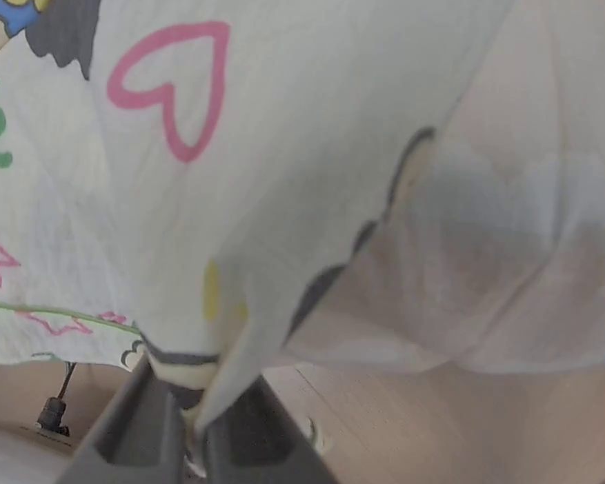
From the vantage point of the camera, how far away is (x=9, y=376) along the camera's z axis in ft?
1.546

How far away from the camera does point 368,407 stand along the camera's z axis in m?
0.475

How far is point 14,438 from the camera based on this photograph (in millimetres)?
262

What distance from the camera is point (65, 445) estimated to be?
0.282 meters

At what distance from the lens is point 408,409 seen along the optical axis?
475 millimetres

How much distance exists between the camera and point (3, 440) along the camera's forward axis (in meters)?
0.256

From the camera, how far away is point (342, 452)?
462 mm

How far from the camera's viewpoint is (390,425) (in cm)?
47.1
